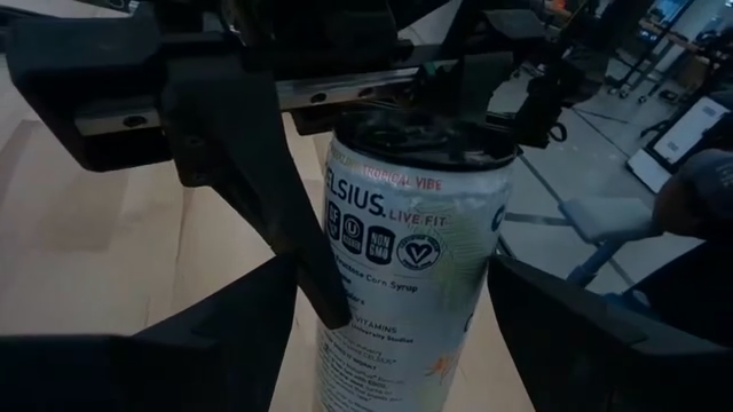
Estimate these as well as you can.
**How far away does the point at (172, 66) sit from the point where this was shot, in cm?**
9.4 centimeters

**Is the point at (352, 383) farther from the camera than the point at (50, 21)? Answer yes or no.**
Yes

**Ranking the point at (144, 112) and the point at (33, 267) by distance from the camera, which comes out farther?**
The point at (33, 267)

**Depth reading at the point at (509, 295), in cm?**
9.5 centimeters

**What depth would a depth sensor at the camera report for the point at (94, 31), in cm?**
8.8 centimeters

